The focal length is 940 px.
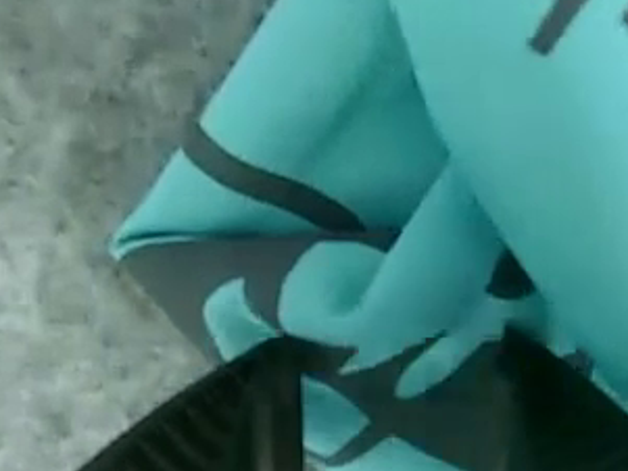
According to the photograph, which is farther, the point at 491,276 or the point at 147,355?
the point at 147,355

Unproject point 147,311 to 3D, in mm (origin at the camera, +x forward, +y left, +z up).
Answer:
(140, 24, -11)

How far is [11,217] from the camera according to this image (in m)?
0.137

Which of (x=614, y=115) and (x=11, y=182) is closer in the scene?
(x=614, y=115)

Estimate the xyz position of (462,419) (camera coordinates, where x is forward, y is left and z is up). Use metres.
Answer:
(0.124, -0.020, -0.024)

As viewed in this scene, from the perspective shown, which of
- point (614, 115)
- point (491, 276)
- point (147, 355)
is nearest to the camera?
point (614, 115)

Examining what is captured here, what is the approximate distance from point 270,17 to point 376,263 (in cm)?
3.4

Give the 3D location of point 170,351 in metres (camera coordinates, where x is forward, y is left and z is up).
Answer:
(0.142, 0.021, -0.017)

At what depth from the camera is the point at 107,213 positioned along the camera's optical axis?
0.446ft

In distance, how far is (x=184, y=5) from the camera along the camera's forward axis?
12.6 cm

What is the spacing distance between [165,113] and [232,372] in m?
0.037

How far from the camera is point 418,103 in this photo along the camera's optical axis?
0.392 feet

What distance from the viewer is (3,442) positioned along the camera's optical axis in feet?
0.486

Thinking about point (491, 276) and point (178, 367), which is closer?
point (491, 276)

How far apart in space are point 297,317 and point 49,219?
0.043 m

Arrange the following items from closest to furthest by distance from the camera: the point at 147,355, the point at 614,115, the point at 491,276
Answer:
1. the point at 614,115
2. the point at 491,276
3. the point at 147,355

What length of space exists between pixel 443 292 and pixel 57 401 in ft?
0.210

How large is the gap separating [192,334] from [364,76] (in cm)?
4.2

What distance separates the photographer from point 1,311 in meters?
0.142

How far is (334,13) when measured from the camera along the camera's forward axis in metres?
0.112

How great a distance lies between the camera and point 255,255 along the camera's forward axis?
121mm

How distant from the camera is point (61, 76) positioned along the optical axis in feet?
0.427

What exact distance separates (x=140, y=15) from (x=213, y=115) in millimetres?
19
